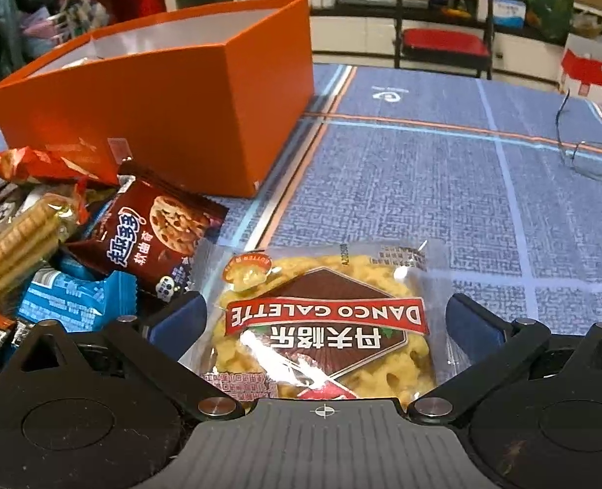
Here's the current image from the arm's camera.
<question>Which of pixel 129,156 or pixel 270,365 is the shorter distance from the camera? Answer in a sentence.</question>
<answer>Between pixel 270,365 and pixel 129,156, the nearer to the camera turns out to be pixel 270,365.</answer>
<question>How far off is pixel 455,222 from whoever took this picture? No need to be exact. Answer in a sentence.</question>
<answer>Relative to the camera, pixel 455,222 sits at a depth of 21 cm.</answer>
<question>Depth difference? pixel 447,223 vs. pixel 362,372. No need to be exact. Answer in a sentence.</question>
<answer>The depth of pixel 447,223 exceeds that of pixel 362,372 by 10 cm.</answer>
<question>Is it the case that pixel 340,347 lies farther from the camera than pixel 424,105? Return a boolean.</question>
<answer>False</answer>
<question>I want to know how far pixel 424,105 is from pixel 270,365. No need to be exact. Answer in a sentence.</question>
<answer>distance from pixel 424,105 to pixel 270,365 is roughly 30 cm</answer>
